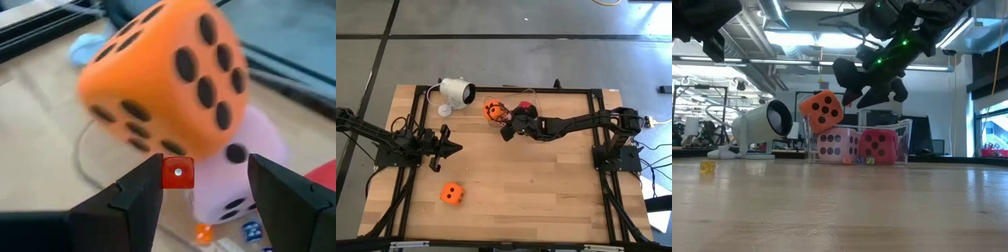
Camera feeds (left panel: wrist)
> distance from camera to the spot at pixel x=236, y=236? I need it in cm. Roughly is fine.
20 centimeters.
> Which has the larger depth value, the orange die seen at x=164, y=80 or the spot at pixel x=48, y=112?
The spot at pixel x=48, y=112.
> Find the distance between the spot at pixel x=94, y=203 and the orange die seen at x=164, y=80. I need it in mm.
60 millimeters.
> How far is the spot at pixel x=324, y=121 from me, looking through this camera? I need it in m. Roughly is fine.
0.27 meters.
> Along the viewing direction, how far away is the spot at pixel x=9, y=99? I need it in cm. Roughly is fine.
35 centimeters.
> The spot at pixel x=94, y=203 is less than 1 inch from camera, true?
No.
